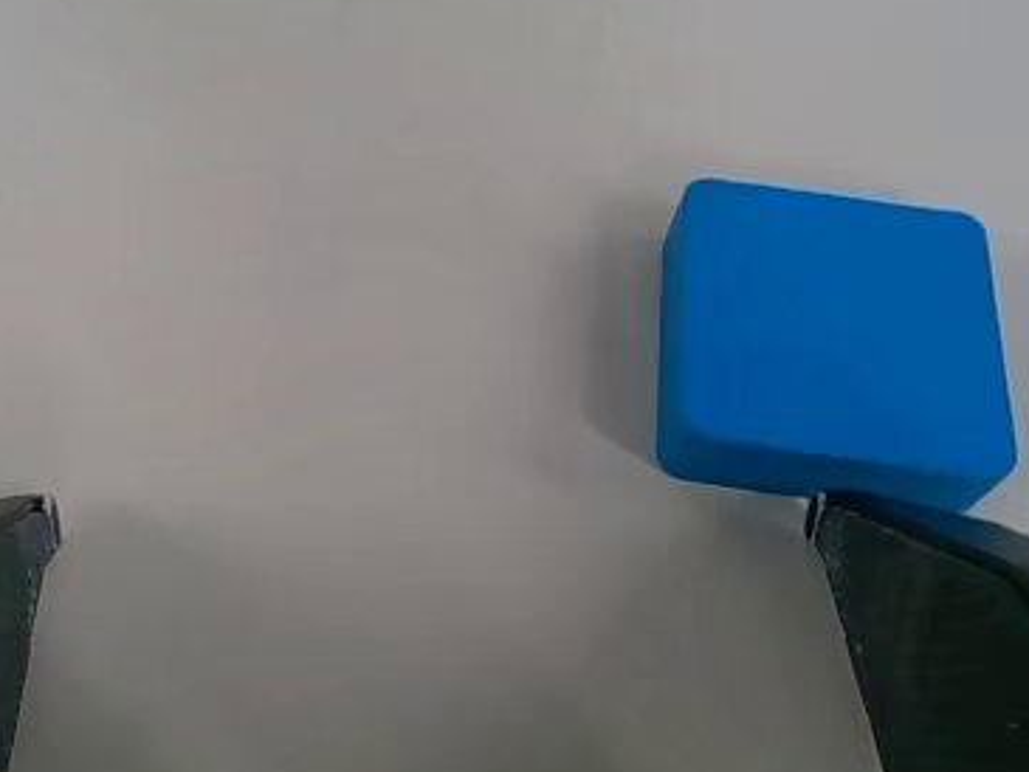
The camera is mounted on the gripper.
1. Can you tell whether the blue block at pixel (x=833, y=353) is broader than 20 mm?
Yep.
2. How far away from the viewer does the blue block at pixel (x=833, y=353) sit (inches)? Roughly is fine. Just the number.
4
